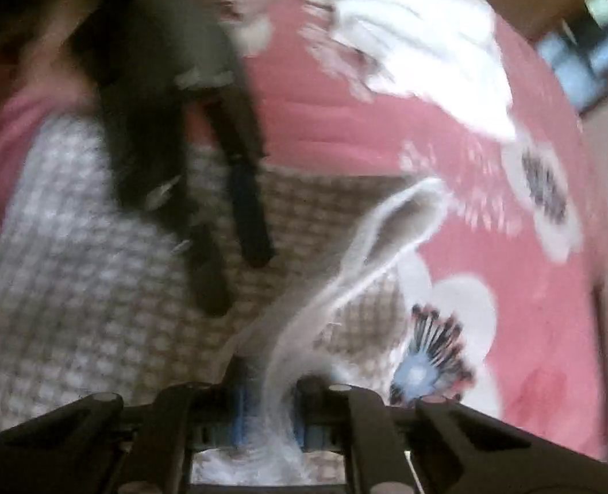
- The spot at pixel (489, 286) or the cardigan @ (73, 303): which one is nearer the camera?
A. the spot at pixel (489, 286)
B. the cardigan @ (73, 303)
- B
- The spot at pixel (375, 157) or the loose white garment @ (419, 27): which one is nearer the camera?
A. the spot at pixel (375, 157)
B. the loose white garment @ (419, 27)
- A
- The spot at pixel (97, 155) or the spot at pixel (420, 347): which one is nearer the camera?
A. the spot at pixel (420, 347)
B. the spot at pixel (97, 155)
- B
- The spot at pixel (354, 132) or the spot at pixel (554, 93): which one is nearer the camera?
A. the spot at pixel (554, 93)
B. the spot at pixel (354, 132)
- B
